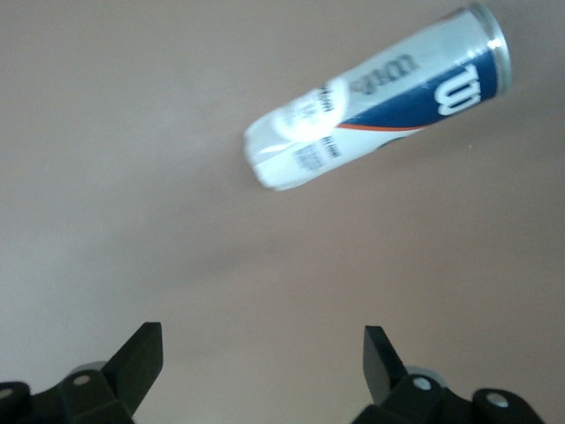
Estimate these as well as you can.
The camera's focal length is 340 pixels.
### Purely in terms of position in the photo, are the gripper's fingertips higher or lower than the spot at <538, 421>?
higher

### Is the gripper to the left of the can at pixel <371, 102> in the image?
yes

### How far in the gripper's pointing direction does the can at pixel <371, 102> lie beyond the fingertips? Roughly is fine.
12 centimetres

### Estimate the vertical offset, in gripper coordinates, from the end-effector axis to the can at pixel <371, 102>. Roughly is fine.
up by 14 centimetres

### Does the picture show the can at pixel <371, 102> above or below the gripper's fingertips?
above

